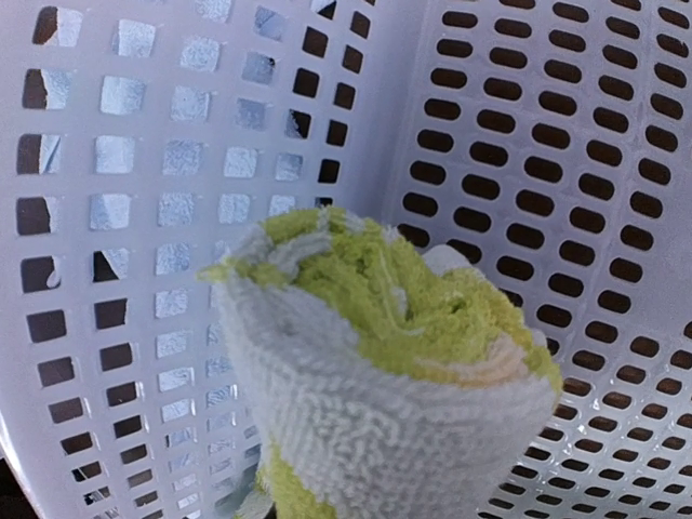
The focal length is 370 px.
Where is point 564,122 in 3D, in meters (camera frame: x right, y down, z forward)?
(0.059, -0.037, 0.085)

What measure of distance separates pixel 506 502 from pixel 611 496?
1.65 inches

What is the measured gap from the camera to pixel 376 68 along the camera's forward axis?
106 millimetres

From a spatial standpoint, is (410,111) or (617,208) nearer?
(617,208)

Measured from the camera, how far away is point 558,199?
9.1 centimetres

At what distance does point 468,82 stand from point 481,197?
3.4 cm

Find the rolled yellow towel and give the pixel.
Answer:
[378,368]

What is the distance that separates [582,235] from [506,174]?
0.092ft

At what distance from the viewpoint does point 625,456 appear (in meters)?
0.09

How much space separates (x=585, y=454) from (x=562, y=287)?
6.2 cm

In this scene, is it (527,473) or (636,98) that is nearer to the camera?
(636,98)

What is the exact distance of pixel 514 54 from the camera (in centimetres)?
8.9

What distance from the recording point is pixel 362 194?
116mm

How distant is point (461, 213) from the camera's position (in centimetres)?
10.6

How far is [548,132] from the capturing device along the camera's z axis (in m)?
0.09

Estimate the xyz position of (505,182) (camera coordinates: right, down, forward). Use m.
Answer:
(0.044, -0.021, 0.096)

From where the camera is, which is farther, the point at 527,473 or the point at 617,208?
the point at 527,473

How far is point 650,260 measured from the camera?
0.268 ft
